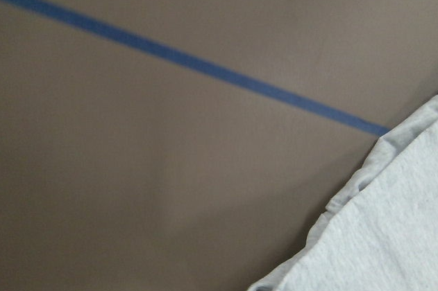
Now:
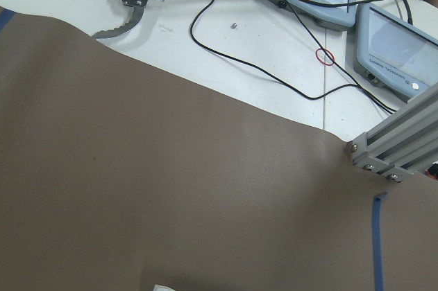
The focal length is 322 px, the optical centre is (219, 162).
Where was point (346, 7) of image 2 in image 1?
out of view
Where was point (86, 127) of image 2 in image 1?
out of view
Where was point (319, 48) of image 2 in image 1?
out of view
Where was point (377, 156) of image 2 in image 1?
out of view
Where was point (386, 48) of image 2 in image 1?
out of view
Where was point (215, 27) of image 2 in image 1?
out of view
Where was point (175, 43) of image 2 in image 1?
out of view
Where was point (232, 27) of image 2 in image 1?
out of view
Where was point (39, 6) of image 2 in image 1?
out of view
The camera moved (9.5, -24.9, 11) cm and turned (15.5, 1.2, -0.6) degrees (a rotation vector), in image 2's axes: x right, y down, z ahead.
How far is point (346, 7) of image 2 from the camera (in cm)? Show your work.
In image 1: out of view, so can't triangulate
Depth by eye ≈ 63.8 cm
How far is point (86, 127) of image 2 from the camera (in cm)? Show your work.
In image 1: out of view, so can't triangulate
Depth by eye ≈ 26.7 cm
